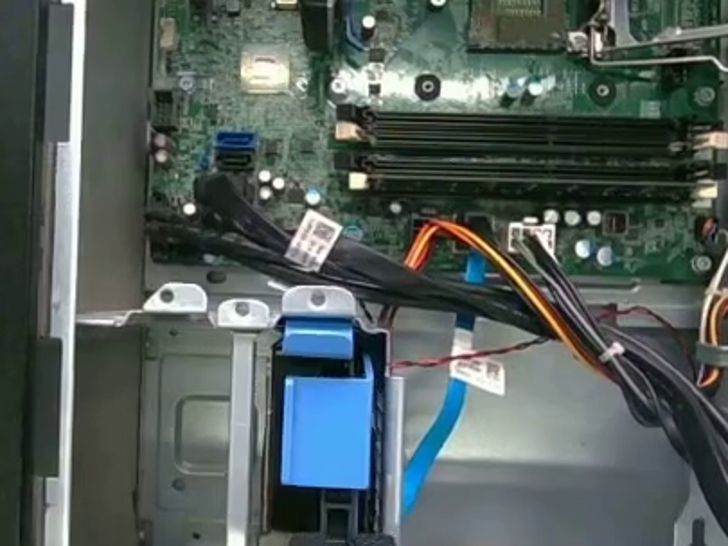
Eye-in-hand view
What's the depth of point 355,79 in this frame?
about 12.4 in
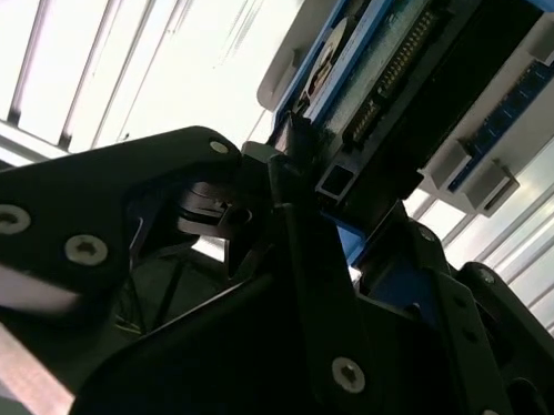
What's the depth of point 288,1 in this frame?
about 11.3 in
